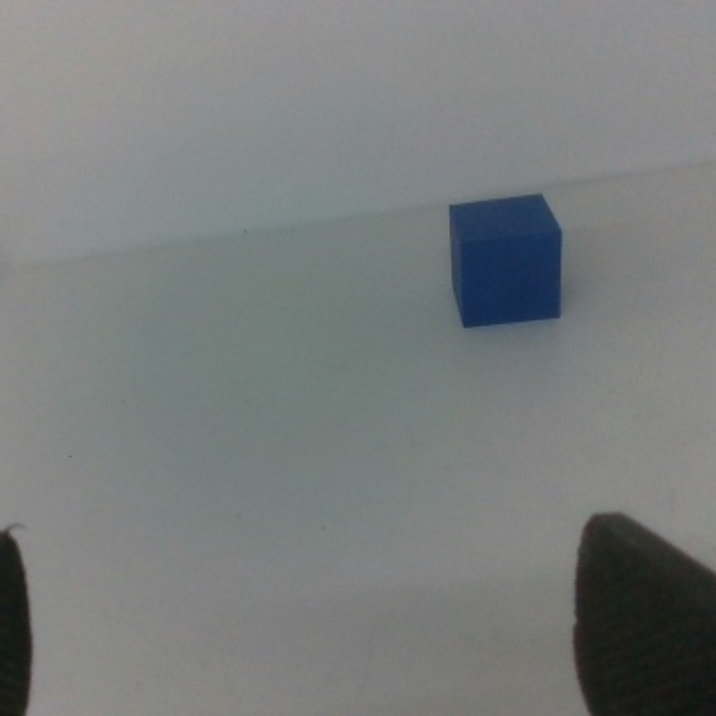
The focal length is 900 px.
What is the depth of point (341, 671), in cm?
30.9
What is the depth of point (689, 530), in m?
0.336
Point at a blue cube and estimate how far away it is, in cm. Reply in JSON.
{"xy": [504, 229], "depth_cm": 44.6}
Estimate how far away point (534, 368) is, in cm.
43.8
